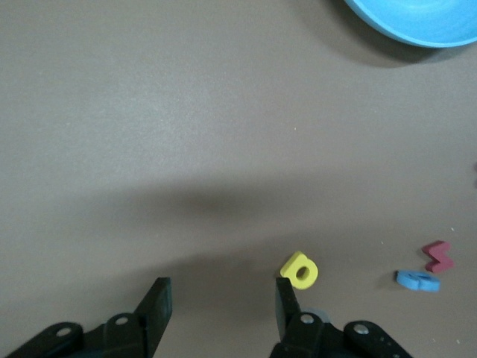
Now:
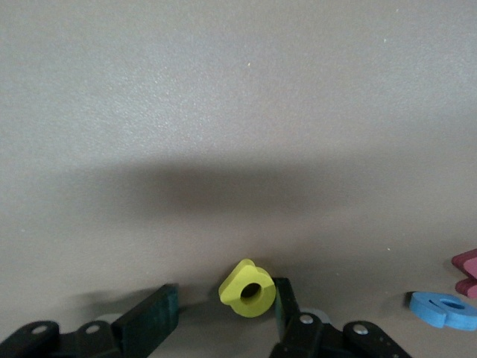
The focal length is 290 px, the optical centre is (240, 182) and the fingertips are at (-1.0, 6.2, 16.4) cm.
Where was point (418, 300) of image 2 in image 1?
[402, 274]
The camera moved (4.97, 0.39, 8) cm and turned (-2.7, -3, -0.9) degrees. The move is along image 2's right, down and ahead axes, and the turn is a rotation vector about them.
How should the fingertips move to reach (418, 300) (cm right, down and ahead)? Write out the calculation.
Match in image 1: (402, 274)
Lens distortion: small
Without the rotation = (402, 274) rotated by (2.7, 3, 0.9) degrees = (419, 264)
Disparity in y = 264 − 300 = -36 px
Pixels from centre = 264 − 182 = 82 px
Depth = (focal length × move down − pixels from centre × move ahead) ÷ disparity = (290 × 0.39 − 82 × 8) ÷ (-36) = (113.1 − 656) ÷ (-36) = -542.9 ÷ (-36) = 15.1 cm
Right of the camera = (x − centre x) × depth ÷ focal length = (418 − 240) × 15.1 ÷ 290 = 9.3 cm
Down from the camera = (y − centre y) × depth ÷ focal length = (300 − 182) × 15.1 ÷ 290 = 6.1 cm
Offset = (right, down, depth) − fingertips = (9.3, 6.1, 15.1) − (-1.0, 6.2, 16.4) = (10.3, -0.1, -1.3) cm
Between the fingers? no
